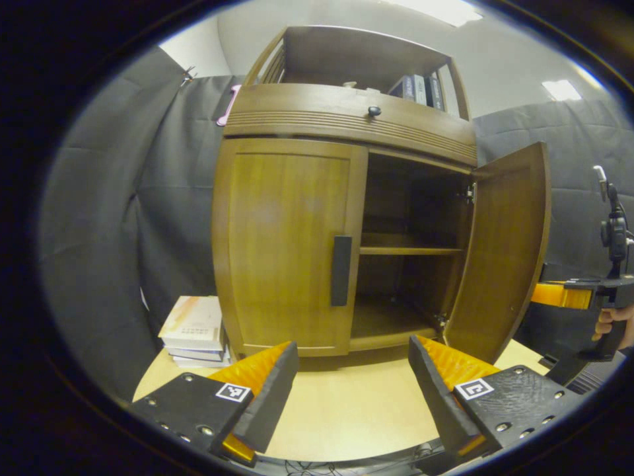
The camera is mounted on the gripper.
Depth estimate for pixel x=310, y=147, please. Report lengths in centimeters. 36.2 centimeters.
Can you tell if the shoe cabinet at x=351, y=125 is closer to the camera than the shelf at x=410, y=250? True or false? True.
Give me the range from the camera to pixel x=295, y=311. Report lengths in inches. 16.8 inches.
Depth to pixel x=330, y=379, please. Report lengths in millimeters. 485 millimeters.
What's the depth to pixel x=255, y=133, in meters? 0.348 meters.
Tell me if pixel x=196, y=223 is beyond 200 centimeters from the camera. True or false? False.
